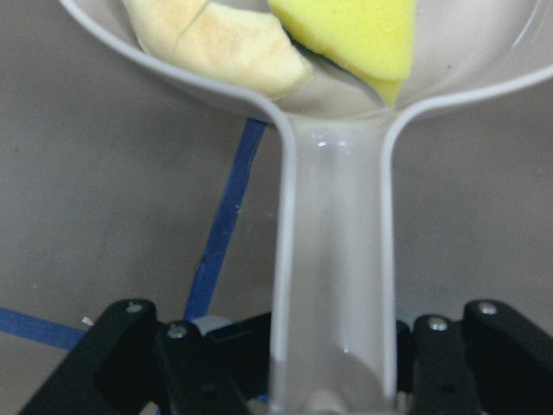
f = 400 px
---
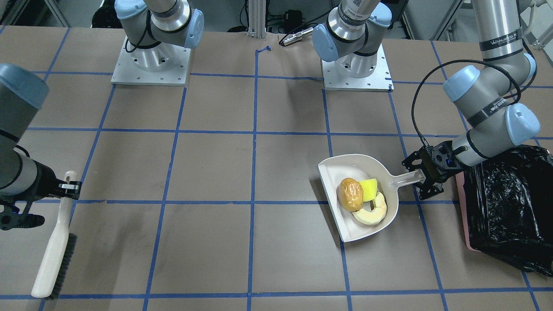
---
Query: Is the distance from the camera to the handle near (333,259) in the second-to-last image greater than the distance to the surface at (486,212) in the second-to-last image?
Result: No
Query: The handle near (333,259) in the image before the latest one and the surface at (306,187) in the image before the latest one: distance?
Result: Approx. 25 mm
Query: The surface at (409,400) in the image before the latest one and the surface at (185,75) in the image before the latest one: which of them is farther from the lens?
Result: The surface at (185,75) in the image before the latest one
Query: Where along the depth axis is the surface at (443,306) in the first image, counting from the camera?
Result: Approx. 206 mm
